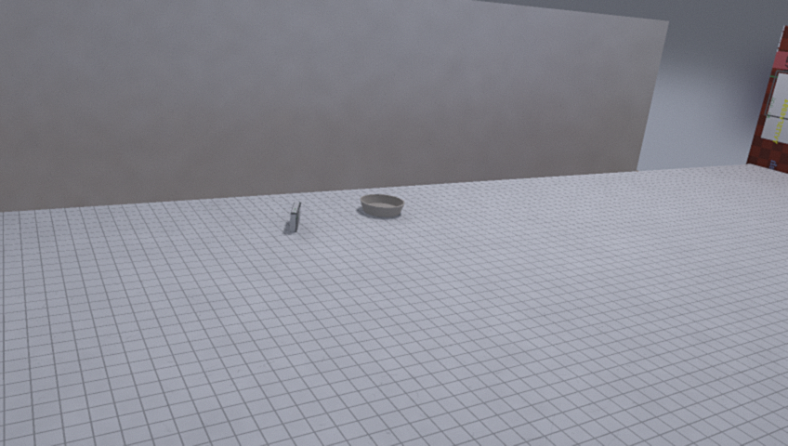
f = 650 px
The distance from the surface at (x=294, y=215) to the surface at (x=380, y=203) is 7.6 in.
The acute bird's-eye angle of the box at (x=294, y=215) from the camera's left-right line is 87 degrees.
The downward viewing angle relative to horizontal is 19 degrees.
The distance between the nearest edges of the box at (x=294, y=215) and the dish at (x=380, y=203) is 4.1 in.
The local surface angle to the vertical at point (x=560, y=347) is 90 degrees.
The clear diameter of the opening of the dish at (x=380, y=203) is 2.6 in.
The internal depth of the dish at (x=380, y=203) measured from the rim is 0.5 in.
